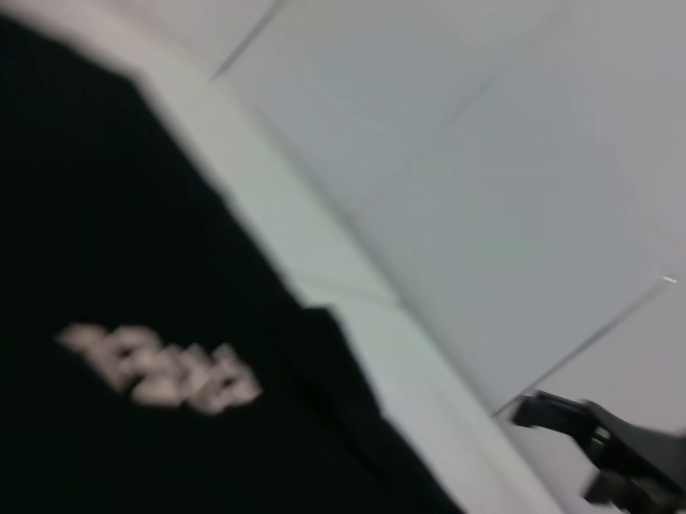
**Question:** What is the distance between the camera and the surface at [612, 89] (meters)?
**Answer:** Approx. 0.861 meters.

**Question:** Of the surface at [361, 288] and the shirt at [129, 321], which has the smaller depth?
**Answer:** The shirt at [129, 321].

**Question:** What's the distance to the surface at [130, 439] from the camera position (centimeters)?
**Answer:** Approx. 32.3 centimeters.

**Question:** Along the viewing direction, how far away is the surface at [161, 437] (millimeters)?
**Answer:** Approx. 342 millimeters.

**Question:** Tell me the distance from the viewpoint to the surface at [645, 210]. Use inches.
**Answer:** Approx. 32.4 inches.

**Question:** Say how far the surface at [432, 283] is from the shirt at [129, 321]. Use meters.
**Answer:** Approx. 0.602 meters.

